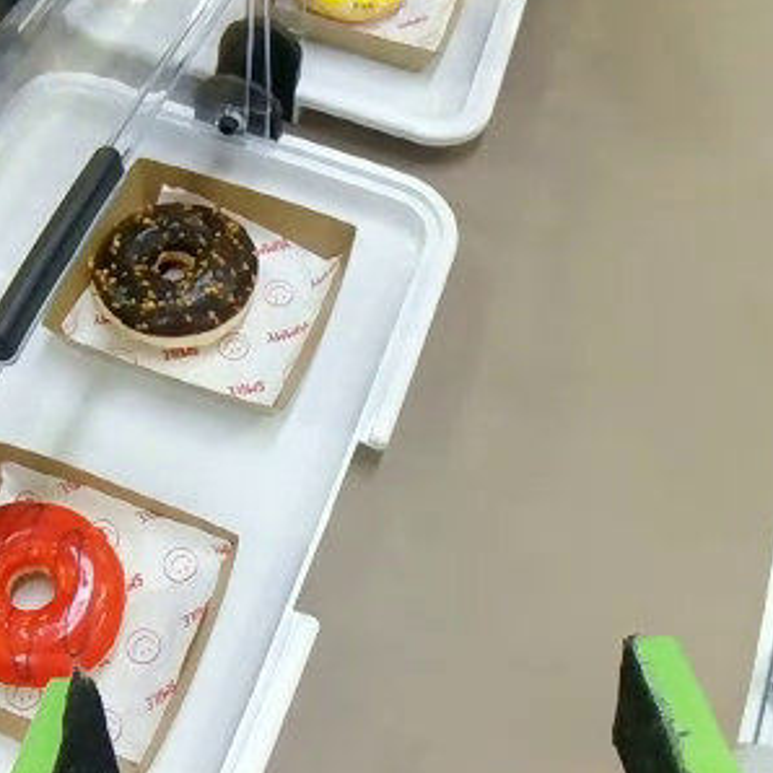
For a two-finger grasp, how wide is the chocolate donut at 172,271? Tell me briefly. Just about 9.2 cm.
When you look at this picture and think about how far things are from the camera, which would you say is nearer, the red glazed donut at 24,540 or the white display tray at 260,475? Tell me briefly. The red glazed donut, it seems.
Looking at this photo, what's the depth of the chocolate donut at 172,271? Tell me briefly. The camera is 51.9 cm from the chocolate donut at 172,271.
